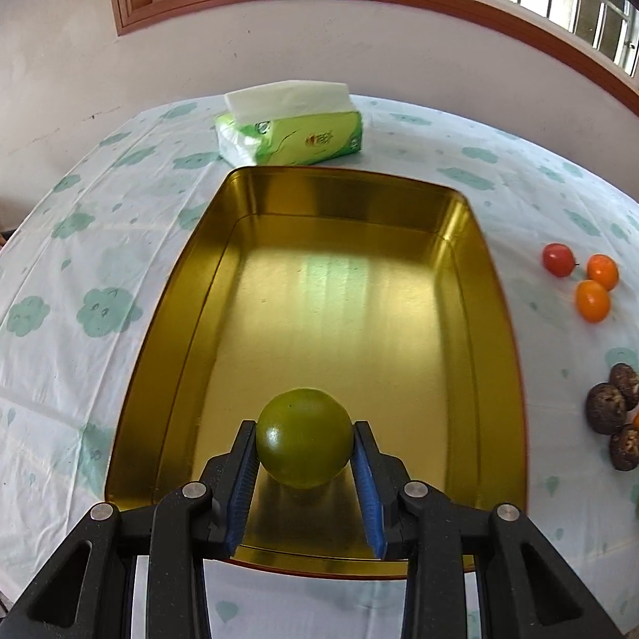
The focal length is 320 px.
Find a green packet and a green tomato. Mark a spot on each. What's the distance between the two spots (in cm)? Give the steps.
Green packet: pixel (297, 140), depth ≈ 25.0 cm
Green tomato: pixel (303, 430), depth ≈ 10.2 cm
Offset across the image ≈ 22.2 cm
Depth offset = 25.0 - 10.2 = 14.8 cm
Straight-line distance = √(offset across the image² + depth offset²) = √(22.2² + 14.8²) = 26.7 cm
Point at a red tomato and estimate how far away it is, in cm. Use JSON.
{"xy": [557, 258], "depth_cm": 20.6}
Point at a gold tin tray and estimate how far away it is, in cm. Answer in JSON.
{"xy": [357, 286], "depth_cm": 20.8}
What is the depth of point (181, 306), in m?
0.164
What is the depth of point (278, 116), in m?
0.232
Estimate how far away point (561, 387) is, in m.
0.171
